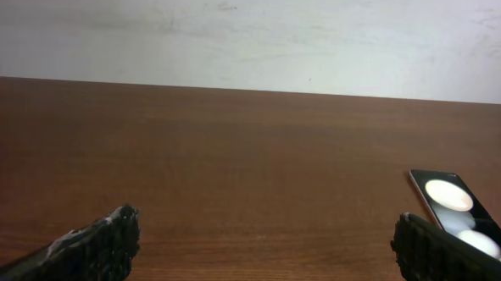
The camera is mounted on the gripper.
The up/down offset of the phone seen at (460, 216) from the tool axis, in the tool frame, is 16.8 cm down.
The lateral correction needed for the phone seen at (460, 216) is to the right.
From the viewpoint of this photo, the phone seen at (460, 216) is 33.0 cm away.
